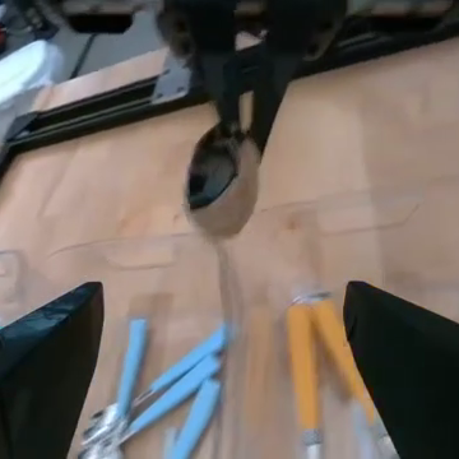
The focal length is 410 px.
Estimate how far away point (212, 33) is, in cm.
16.4
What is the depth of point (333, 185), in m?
0.41
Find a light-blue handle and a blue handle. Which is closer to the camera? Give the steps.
Light-blue handle: at (138, 325), depth ≈ 39.0 cm
Blue handle: at (207, 369), depth ≈ 33.9 cm
Depths: 33.9 < 39.0
Closer to the camera: blue handle
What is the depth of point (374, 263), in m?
0.34
